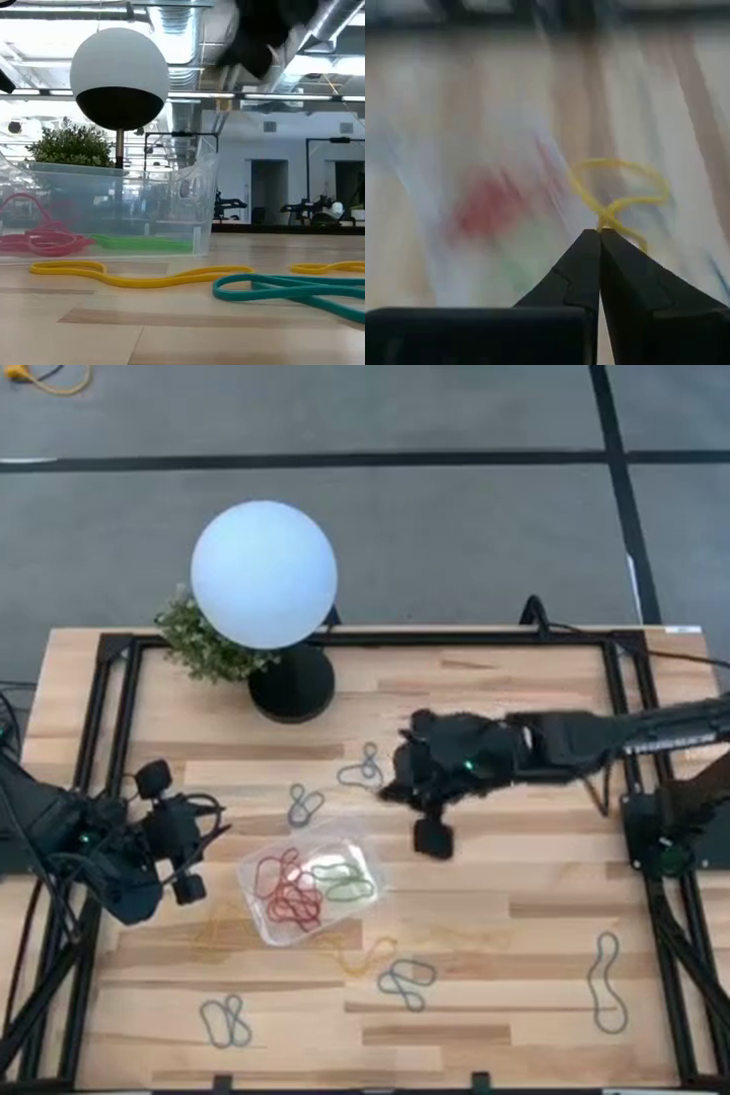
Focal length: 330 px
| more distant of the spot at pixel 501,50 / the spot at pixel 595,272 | spot at pixel 501,50 |
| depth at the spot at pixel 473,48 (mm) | 500 |
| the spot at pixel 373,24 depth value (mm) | 526 |
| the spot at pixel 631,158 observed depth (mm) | 371 |
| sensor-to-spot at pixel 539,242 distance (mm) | 327 |
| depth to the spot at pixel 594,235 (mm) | 99 |
